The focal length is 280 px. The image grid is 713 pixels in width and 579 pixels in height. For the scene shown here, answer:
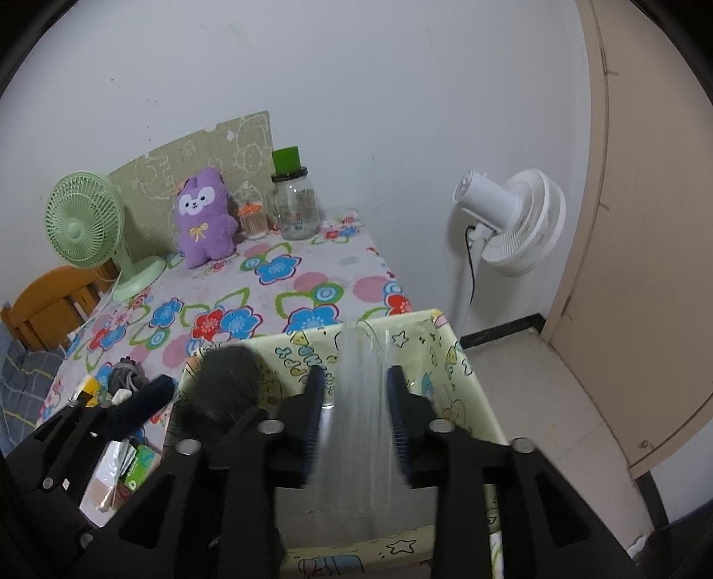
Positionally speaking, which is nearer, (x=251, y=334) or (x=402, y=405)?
(x=402, y=405)

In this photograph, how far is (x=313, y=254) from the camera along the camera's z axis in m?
0.487

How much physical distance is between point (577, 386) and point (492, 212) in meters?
0.981

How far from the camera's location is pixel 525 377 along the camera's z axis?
1015mm

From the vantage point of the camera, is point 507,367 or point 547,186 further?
point 507,367

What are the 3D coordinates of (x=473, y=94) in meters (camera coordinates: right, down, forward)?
(0.316, -0.558, 0.516)

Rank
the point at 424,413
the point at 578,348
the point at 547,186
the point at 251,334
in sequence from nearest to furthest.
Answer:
the point at 424,413, the point at 251,334, the point at 547,186, the point at 578,348

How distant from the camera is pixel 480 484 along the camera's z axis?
0.173ft

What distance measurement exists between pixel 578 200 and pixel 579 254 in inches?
8.76

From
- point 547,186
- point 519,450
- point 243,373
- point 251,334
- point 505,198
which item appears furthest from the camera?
point 505,198

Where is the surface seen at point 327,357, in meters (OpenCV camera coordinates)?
(-0.020, 0.039, 0.203)

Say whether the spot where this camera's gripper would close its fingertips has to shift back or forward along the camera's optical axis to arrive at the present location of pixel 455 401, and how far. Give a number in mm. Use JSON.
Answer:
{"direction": "forward", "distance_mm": 31}

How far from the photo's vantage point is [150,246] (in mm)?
596

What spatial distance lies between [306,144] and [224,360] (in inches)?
22.11

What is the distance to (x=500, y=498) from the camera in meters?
0.060

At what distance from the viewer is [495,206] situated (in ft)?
1.772

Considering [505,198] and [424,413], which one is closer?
[424,413]

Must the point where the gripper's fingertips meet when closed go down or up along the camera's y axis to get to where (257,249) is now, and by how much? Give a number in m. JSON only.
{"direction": "up", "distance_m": 0.152}

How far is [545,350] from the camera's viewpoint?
1.093 meters

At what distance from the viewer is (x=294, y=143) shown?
54.5cm

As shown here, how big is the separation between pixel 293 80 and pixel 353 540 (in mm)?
748

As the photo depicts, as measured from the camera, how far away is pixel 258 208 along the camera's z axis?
1.684 feet

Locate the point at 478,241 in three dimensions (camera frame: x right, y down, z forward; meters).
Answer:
(0.307, -0.158, 0.617)

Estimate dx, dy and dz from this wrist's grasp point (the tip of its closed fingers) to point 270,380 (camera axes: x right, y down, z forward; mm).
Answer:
(-69, 24, 80)

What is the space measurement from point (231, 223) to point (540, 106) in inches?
37.30

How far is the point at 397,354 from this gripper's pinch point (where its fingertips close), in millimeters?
87

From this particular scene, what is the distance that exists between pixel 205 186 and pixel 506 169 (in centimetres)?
81.6
